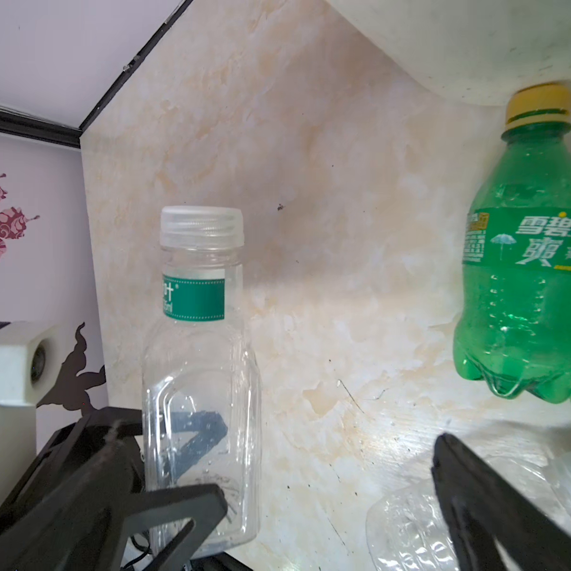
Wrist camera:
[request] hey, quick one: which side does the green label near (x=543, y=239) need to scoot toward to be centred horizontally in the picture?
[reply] Left.
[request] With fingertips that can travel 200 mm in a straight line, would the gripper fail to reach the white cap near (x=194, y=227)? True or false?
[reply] False.
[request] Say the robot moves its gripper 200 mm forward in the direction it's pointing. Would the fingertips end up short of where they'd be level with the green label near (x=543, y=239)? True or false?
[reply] False.
